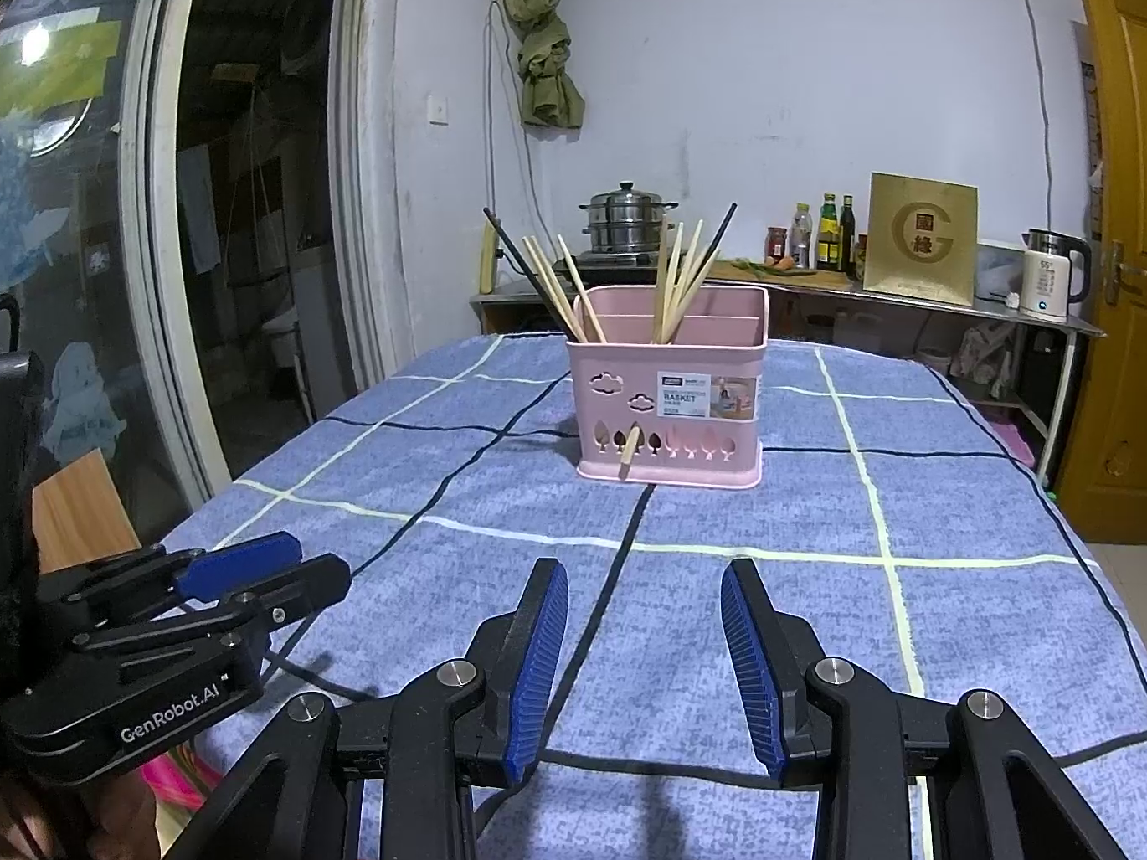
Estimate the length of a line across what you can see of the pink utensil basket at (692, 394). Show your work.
Real size ≈ 13.7 cm
Edge pixels: (573, 380), (757, 388)
Size in the image = √((757 − 573)² + (388 − 380)²) = 184 px
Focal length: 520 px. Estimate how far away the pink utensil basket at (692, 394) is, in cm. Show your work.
Depth = focal length × real size / size in the image = 520 × 13.7 / 184 = 38.7 cm
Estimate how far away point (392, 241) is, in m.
1.19
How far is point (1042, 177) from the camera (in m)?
1.16
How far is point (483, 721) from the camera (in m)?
0.07
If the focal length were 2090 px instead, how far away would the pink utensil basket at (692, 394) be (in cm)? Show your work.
Depth = focal length × real size / size in the image = 2090 × 13.7 / 184 = 155.6 cm
